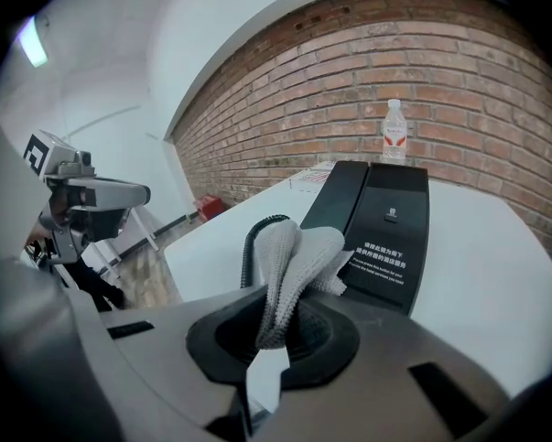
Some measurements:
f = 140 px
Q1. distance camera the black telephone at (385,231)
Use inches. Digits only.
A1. 4.0

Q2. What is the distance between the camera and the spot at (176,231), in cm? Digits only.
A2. 205.2

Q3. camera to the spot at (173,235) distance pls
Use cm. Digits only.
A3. 194.4

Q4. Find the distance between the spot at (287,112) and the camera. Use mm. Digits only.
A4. 508

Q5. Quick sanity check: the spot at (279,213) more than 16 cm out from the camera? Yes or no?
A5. Yes

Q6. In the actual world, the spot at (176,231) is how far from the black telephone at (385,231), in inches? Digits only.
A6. 104.3

